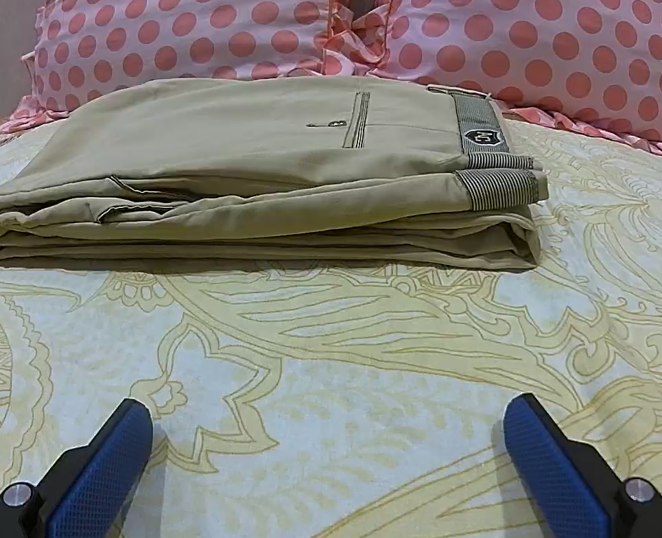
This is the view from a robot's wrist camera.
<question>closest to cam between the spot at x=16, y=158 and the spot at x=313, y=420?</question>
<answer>the spot at x=313, y=420</answer>
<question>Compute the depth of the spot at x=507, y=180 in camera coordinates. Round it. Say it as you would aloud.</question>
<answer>seventeen centimetres</answer>
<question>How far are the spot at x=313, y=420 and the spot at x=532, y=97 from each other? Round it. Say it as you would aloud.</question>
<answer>forty centimetres</answer>
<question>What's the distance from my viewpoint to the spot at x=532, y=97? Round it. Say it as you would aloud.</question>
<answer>thirty-eight centimetres</answer>
